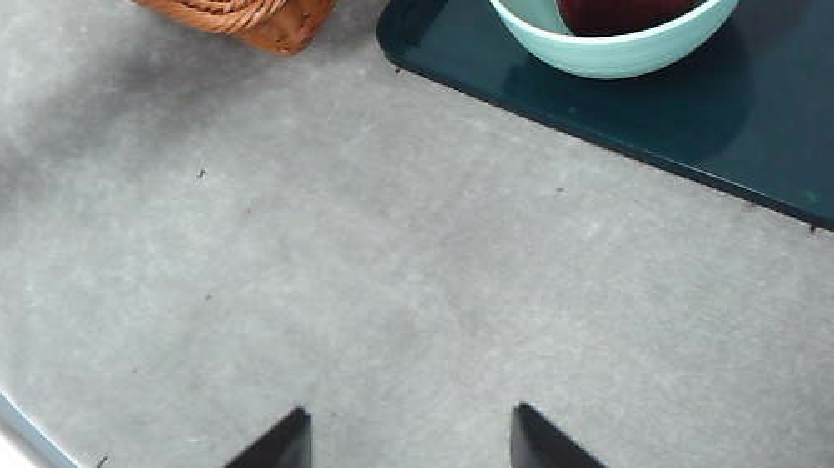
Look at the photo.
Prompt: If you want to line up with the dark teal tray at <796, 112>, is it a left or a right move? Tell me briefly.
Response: Right for the dark teal tray at <796, 112>.

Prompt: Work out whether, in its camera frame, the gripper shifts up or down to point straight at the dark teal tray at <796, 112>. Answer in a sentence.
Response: I'd say up.

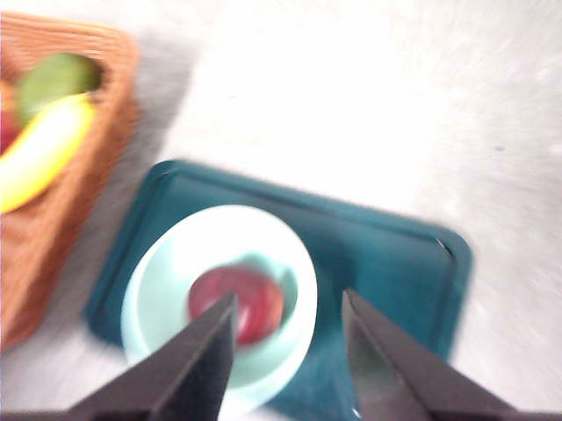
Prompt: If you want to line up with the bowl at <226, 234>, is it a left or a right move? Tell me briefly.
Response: Left for the bowl at <226, 234>.

